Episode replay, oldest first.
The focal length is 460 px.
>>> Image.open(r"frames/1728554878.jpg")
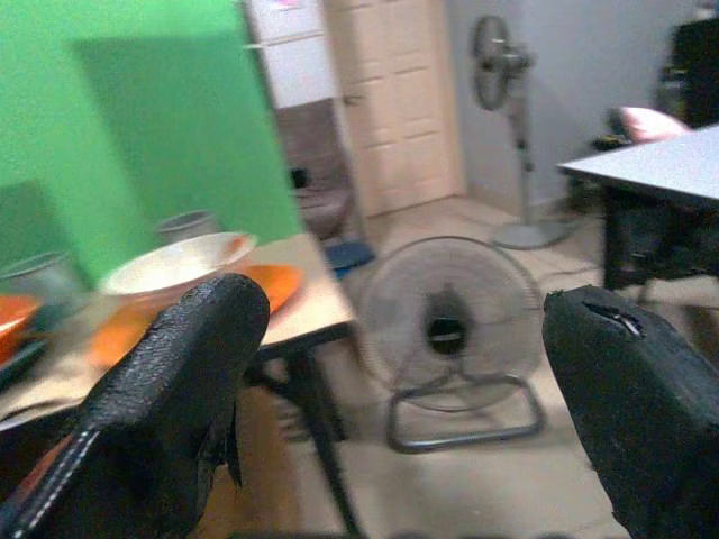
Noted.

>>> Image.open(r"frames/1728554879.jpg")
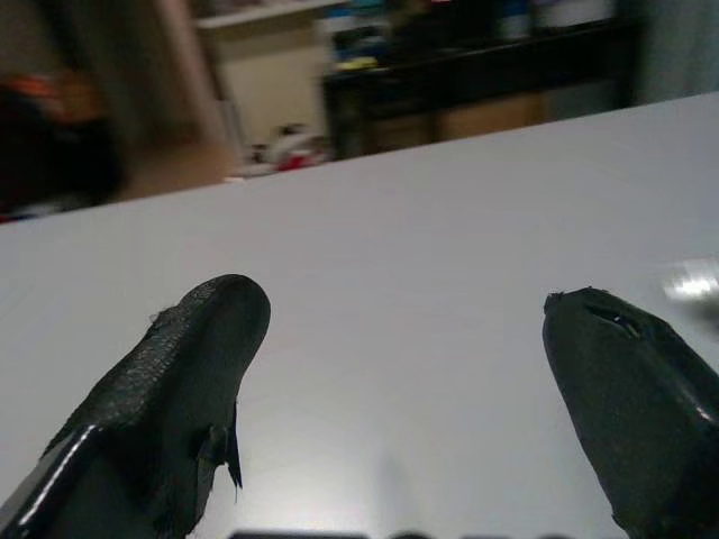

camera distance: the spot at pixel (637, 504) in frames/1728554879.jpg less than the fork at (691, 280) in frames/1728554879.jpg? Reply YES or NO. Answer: YES.
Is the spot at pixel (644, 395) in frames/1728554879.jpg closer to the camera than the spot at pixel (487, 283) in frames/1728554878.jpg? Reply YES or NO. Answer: YES.
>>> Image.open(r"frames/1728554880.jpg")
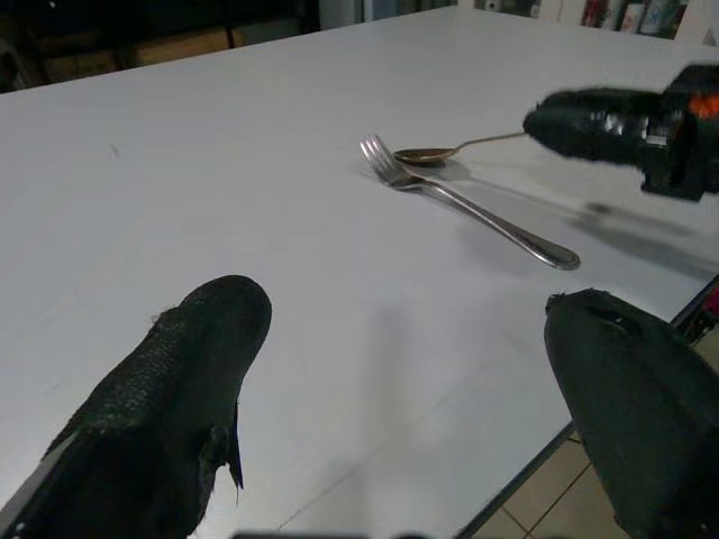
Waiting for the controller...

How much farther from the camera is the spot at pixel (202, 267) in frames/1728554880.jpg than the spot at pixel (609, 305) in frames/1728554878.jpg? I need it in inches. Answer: 7.6 inches.
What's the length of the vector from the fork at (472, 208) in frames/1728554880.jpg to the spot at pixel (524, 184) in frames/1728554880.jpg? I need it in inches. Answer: 2.3 inches.
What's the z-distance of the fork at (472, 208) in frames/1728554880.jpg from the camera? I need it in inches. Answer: 12.0 inches.
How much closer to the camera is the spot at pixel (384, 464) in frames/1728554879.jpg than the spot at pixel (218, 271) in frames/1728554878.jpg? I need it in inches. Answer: 9.4 inches.
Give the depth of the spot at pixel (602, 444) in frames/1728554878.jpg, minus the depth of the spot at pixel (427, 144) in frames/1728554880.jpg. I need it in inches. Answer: -12.4 inches.
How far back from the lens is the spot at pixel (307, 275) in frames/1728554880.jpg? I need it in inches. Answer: 10.4 inches.
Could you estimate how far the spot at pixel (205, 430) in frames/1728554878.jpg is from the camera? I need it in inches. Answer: 2.8 inches.
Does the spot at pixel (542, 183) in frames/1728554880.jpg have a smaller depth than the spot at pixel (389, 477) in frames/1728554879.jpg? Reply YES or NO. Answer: NO.
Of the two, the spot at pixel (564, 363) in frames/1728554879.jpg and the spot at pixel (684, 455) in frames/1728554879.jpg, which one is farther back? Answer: The spot at pixel (564, 363) in frames/1728554879.jpg.
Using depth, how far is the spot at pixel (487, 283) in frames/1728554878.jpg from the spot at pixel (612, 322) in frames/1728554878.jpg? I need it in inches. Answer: 38.1 inches.
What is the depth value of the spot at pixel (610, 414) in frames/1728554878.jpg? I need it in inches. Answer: 2.9 inches.
